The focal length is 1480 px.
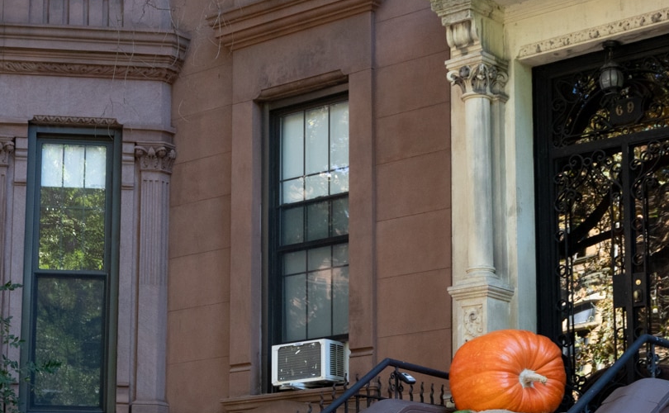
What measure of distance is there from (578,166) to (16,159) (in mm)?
5471

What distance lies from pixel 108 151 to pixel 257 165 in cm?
169

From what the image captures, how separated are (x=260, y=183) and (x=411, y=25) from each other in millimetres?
2071

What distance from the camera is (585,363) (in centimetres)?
1251

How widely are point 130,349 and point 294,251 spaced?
189 cm

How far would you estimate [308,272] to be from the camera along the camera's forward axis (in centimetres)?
1384

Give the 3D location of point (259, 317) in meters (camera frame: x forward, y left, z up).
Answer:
(13.76, 0.69, -1.03)

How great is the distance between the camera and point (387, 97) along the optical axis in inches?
530

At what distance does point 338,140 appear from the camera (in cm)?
1396

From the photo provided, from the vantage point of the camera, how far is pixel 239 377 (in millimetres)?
13654

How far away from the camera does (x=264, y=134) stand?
46.9 ft

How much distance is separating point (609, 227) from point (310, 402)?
9.69 feet

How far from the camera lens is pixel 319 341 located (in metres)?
12.9

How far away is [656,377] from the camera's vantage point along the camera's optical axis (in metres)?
10.0

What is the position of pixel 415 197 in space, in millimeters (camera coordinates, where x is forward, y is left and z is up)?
(13059, -707, 80)

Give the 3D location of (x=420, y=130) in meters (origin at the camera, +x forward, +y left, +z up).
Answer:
(13.19, -0.75, 0.66)

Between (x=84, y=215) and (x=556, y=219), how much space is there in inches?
187

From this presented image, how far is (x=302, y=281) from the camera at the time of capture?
13850mm
